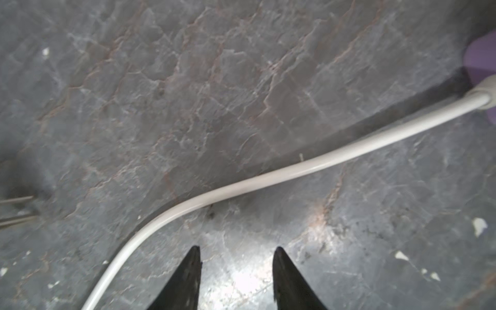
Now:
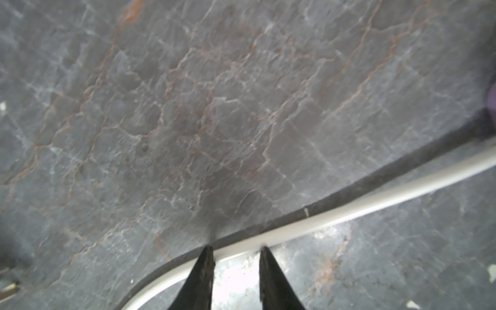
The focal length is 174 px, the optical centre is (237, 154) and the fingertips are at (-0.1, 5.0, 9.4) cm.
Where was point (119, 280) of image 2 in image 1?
[127, 215]
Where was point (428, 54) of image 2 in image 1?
[410, 17]
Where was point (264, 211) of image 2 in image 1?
[263, 154]
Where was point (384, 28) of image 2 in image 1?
out of view
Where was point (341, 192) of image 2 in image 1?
[333, 139]
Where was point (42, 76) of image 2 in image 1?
[82, 27]
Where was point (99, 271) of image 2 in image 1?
[111, 206]
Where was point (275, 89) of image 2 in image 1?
[276, 44]
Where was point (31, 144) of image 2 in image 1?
[65, 85]
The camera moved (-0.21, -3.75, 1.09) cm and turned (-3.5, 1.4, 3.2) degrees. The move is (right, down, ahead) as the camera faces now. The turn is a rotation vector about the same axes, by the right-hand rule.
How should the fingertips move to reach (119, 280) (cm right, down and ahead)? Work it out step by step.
In image 1: (127, 215)
Lens distortion: small
Corrected for the turn = (127, 215) rotated by (3.5, -1.4, -3.2) degrees = (127, 210)
Shift in y = 210 − 280 = -70 px
Pixels from centre = 210 − 154 = 56 px
Depth = (focal length × move down − pixels from centre × move ahead) / shift = (174 × (-3.75) − 56 × 1.09) / (-70) = (-652.5 − 61.04) / (-70) = -713.54 / (-70) = 10.2 cm
Right of the camera ≈ -6.9 cm
Down from the camera ≈ 6.9 cm
Offset = (right, down, depth) − fingertips = (-6.9, 6.9, 10.2) − (-0.1, 5.0, 9.4) = (-6.8, 1.9, 0.8) cm
Between the fingers? no
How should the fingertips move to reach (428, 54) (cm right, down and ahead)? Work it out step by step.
In image 1: (410, 17)
Lens distortion: small
Corrected for the turn = (410, 17) rotated by (3.5, -1.4, -3.2) degrees = (402, -7)
Shift in y = -7 − 54 = -61 px
Pixels from centre = -7 − 154 = -161 px
Depth = (focal length × move down − pixels from centre × move ahead) / shift = (174 × (-3.75) − (-161) × 1.09) / (-61) = (-652.5 − (-175.49)) / (-61) = -477.01 / (-61) = 7.8 cm
Right of the camera ≈ 8.6 cm
Down from the camera ≈ -4.2 cm
Offset = (right, down, depth) − fingertips = (8.6, -4.2, 7.8) − (-0.1, 5.0, 9.4) = (8.7, -9.2, -1.6) cm
Between the fingers? no
